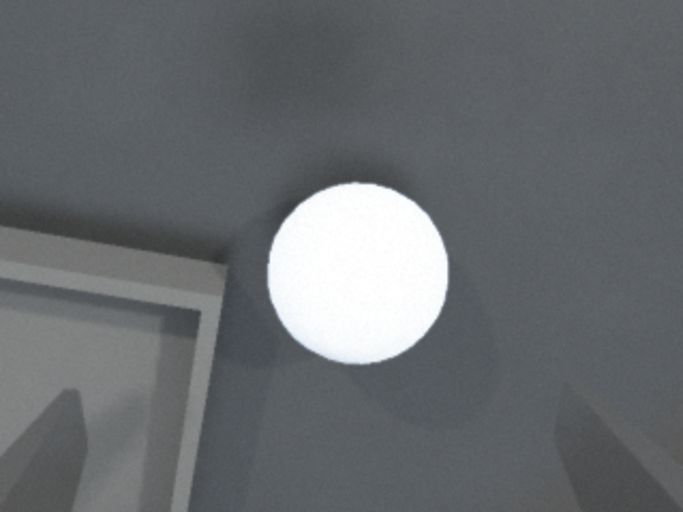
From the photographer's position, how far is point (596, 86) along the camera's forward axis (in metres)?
0.296

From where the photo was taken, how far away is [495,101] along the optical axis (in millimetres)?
295

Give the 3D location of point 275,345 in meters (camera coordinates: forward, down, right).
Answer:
(0.331, 0.040, -0.029)

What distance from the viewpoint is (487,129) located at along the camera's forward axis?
0.299 m

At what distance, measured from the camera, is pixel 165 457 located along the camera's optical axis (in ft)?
1.142

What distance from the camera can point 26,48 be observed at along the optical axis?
0.275 meters

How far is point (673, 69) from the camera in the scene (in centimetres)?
29.5

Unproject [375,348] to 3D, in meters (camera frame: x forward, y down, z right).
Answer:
(0.262, 0.032, 0.012)

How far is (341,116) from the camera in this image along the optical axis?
293 mm

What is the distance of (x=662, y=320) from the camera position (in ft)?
1.112

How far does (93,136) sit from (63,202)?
0.031 m
